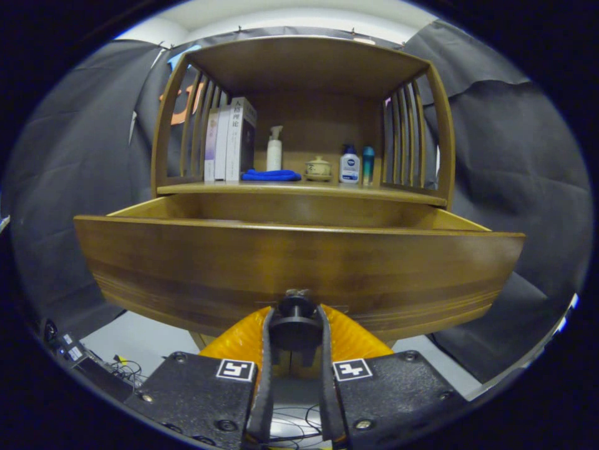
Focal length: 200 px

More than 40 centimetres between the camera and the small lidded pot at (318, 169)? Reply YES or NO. YES
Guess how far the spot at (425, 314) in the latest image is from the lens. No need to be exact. 16 centimetres
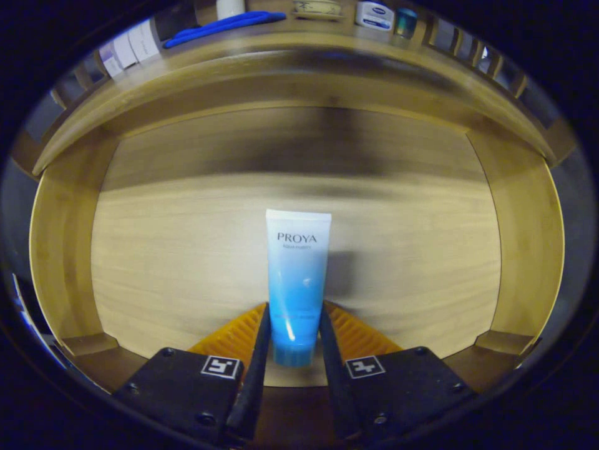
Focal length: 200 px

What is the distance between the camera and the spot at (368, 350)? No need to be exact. 8 centimetres
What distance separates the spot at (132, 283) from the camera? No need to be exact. 16 centimetres
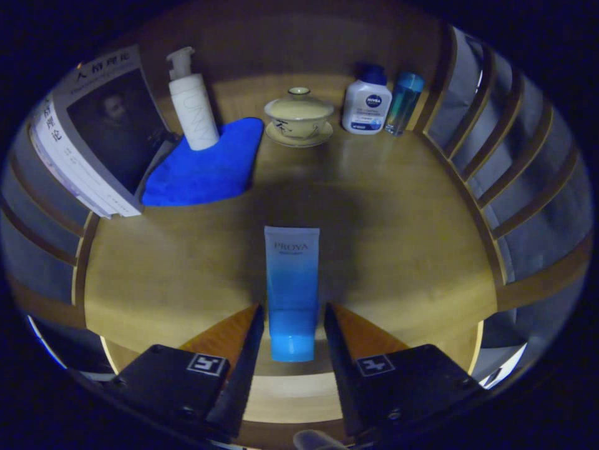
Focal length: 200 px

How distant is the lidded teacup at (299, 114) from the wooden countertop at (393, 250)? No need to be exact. 19 centimetres
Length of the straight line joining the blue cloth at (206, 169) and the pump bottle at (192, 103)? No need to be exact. 10 centimetres
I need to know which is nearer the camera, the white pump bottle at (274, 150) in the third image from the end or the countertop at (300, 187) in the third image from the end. the countertop
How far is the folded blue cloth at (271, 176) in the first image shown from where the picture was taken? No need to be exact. 50 centimetres
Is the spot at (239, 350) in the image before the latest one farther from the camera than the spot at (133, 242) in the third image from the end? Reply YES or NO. NO
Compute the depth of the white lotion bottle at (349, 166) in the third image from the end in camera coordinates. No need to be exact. 58 centimetres
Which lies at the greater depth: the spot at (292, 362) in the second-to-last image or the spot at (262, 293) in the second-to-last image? the spot at (262, 293) in the second-to-last image
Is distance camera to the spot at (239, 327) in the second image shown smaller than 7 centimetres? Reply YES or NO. NO
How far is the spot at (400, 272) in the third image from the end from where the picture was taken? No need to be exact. 15 centimetres
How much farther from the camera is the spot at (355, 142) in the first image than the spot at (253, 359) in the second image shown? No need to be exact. 53 centimetres
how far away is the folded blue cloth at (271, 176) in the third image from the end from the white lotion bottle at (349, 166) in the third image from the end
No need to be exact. 25 centimetres
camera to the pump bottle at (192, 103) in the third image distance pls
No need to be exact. 17 centimetres
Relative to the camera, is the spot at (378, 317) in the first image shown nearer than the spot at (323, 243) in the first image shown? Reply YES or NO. NO
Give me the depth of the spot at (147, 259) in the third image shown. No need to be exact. 16 centimetres
